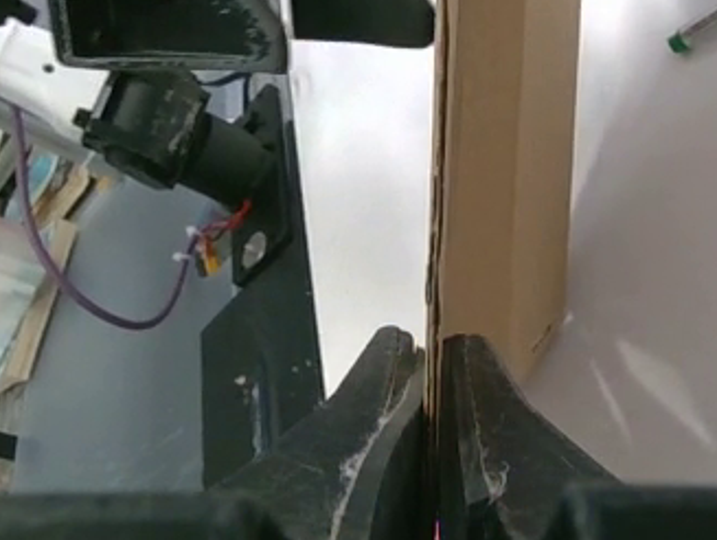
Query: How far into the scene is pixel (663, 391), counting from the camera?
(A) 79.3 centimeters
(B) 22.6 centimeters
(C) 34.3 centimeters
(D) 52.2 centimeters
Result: C
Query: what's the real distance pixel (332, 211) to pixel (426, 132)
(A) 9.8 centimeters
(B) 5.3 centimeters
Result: A
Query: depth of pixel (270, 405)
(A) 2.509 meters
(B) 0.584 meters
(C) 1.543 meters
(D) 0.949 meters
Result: B
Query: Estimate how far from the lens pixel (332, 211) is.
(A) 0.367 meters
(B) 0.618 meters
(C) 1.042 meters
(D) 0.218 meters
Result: B
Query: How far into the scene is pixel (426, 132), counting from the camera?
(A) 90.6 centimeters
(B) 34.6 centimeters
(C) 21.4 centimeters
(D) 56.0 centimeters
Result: D
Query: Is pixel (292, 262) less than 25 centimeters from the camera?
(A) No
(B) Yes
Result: A
